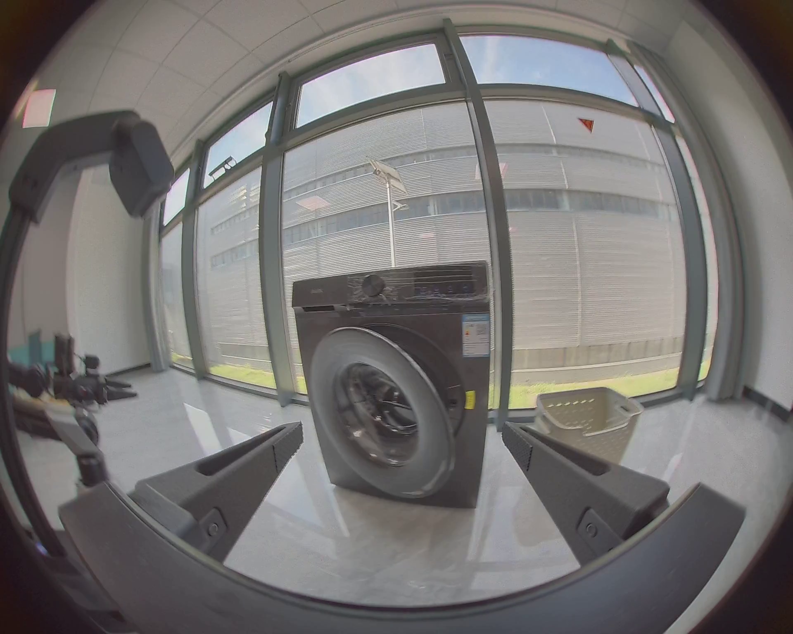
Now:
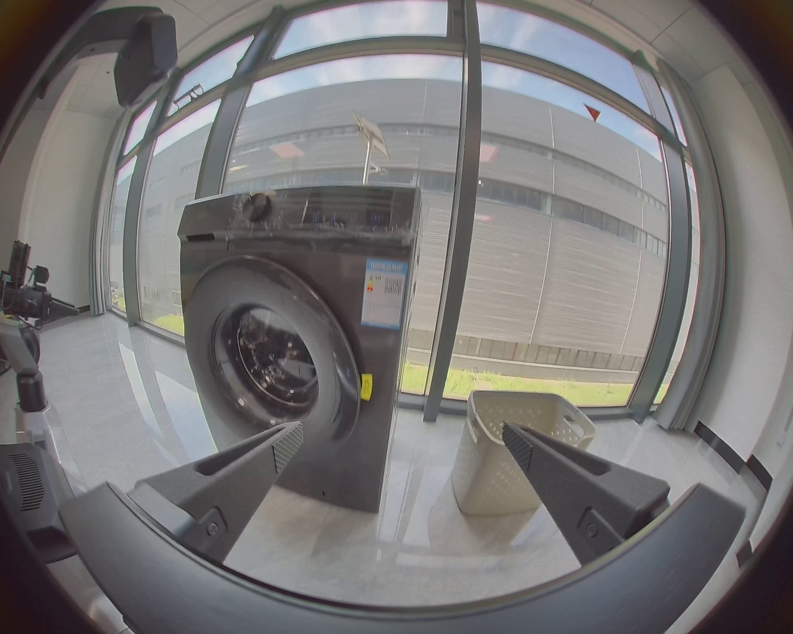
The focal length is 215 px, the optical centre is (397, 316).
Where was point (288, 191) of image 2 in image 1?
[394, 270]
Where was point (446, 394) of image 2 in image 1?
[511, 406]
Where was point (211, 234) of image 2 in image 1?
[330, 306]
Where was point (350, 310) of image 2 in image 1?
[452, 353]
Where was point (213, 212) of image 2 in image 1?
[328, 289]
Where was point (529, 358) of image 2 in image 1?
[580, 360]
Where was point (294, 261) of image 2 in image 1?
[409, 322]
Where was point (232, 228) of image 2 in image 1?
[352, 301]
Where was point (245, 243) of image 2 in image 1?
[365, 312]
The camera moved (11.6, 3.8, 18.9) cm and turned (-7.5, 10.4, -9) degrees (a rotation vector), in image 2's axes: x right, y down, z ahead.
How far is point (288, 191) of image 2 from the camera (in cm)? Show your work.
In image 1: (394, 270)
Lens distortion: too large to triangulate
Depth ~ 32.9 cm
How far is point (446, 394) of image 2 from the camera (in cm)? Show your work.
In image 1: (511, 406)
Lens distortion: too large to triangulate
Depth ~ 104.6 cm
